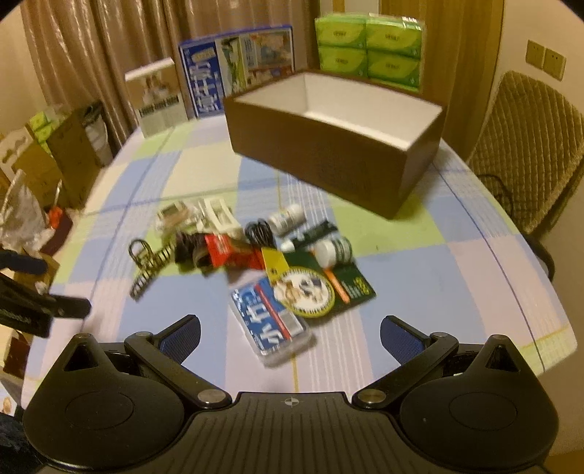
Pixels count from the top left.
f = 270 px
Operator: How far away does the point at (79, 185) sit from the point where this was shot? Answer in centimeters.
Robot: The point at (79, 185) sits about 101.6 cm away.
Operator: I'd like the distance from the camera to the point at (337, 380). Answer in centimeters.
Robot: Its depth is about 24.1 cm.
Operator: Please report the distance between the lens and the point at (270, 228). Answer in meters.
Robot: 0.365 m from the camera.
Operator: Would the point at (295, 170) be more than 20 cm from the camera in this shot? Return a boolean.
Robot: True
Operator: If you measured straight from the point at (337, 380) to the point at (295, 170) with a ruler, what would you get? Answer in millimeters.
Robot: I'd say 328 mm.
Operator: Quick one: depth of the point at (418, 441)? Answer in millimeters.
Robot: 40 mm.
